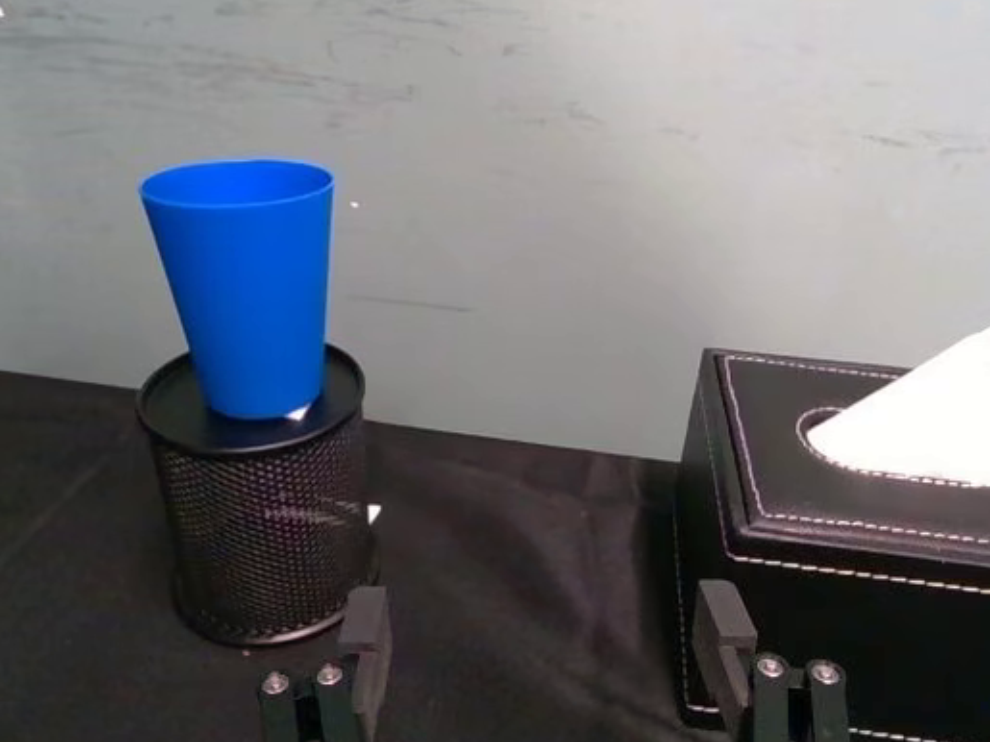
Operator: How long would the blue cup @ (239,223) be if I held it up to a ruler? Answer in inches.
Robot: 3.7 in.
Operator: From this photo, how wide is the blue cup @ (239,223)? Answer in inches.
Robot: 2.0 in.
